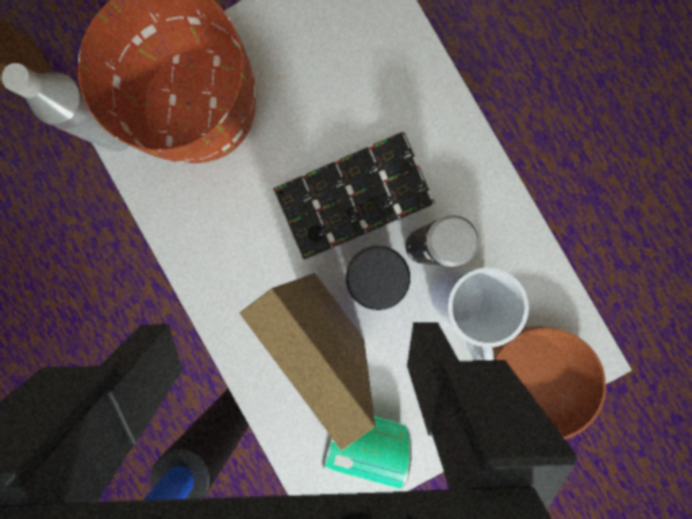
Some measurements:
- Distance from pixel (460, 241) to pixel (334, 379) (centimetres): 18.2 cm
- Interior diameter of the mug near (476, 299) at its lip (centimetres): 8.3 cm
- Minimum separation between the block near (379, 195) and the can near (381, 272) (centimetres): 2.2 cm
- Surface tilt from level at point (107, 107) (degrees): 86°
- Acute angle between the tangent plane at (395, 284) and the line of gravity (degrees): 90°
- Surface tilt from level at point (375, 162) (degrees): 0°
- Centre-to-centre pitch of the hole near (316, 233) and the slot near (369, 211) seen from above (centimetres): 8.3 cm
